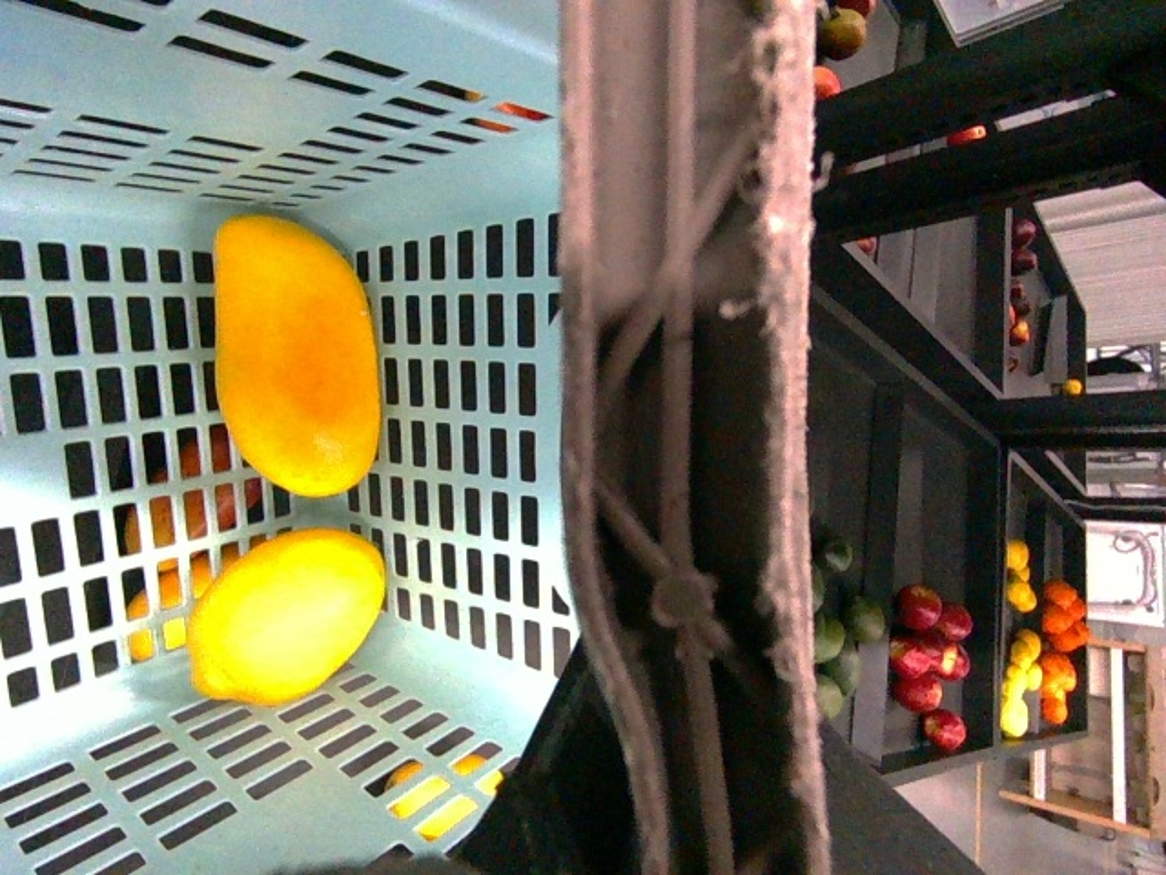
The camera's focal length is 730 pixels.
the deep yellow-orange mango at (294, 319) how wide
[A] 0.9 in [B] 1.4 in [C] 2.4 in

[C] 2.4 in

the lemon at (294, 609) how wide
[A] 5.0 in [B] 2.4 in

[B] 2.4 in

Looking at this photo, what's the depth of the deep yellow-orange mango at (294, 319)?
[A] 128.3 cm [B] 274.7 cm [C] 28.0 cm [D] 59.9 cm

[C] 28.0 cm

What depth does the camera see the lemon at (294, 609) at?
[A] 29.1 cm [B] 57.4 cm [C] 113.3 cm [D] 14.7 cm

[A] 29.1 cm

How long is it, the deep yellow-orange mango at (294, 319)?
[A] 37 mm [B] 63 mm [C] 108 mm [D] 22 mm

[C] 108 mm

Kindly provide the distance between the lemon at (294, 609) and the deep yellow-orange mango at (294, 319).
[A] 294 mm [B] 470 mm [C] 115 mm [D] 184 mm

[C] 115 mm

